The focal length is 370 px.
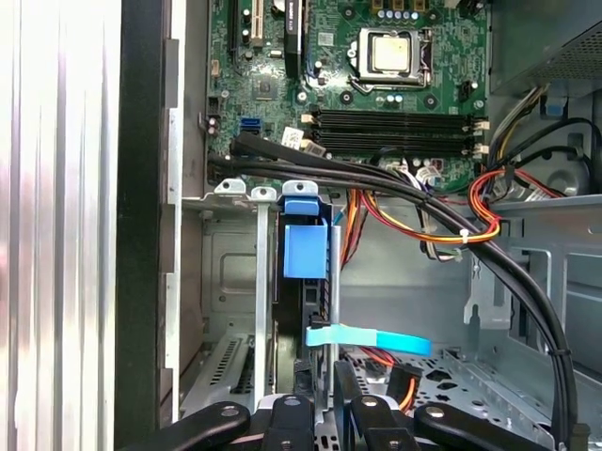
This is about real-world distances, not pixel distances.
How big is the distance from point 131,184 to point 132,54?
57 millimetres

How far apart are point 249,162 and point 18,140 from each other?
0.751ft

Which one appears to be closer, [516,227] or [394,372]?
[394,372]

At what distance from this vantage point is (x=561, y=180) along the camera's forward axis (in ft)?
1.12

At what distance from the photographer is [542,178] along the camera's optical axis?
34.0 centimetres

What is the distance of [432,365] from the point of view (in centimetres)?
31.8

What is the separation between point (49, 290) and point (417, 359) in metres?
0.34

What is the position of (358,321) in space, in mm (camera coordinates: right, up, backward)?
(53, -84, -341)

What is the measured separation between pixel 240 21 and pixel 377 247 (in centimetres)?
23.2

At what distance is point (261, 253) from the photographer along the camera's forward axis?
7.31 inches

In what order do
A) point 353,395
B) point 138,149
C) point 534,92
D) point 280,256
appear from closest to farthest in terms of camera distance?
point 353,395
point 138,149
point 280,256
point 534,92

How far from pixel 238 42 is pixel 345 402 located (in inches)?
11.92

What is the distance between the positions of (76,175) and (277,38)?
0.705ft

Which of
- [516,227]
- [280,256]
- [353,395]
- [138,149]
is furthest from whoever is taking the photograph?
[516,227]

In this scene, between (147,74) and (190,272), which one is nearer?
(147,74)

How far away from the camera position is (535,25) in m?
0.28

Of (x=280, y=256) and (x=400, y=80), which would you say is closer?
(x=280, y=256)

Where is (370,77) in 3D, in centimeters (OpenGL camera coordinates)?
(5.9, 13.2, -32.0)

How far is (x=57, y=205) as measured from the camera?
12.96 inches

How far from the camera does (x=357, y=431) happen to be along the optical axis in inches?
3.84

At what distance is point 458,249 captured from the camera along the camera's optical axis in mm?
308

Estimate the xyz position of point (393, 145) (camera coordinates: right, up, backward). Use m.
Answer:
(0.079, 0.073, -0.319)

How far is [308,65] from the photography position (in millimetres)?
314
